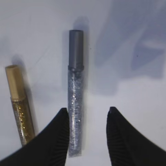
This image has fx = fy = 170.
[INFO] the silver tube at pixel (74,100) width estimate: 0.014 m.
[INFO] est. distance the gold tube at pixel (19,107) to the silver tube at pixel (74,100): 0.055 m.
